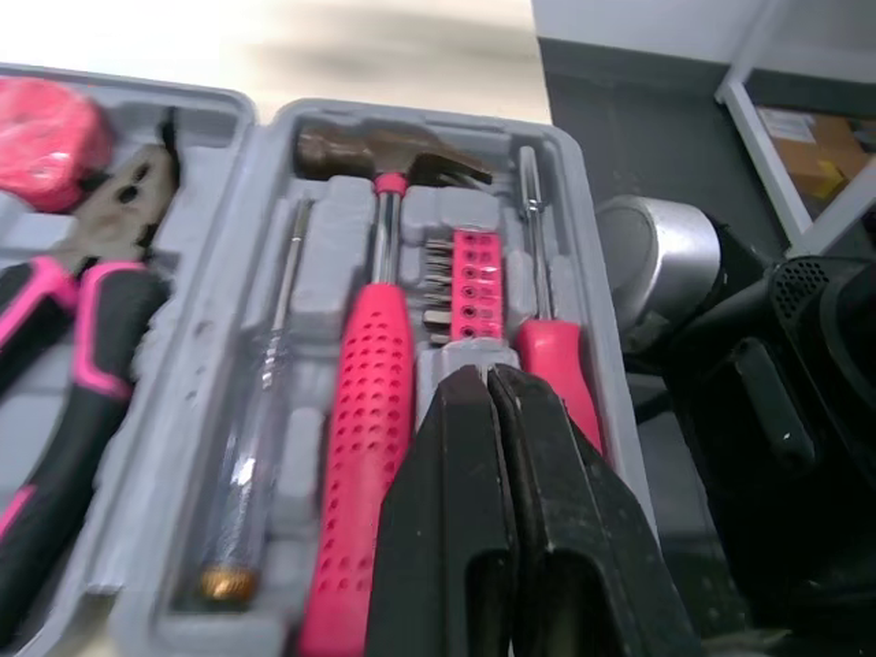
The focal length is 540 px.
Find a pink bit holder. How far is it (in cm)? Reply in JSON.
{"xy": [475, 278], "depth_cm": 17.4}
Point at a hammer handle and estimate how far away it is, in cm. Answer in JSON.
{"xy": [357, 409], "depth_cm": 14.2}
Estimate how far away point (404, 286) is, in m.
0.18
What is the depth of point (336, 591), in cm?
11.7
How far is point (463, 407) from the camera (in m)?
0.07
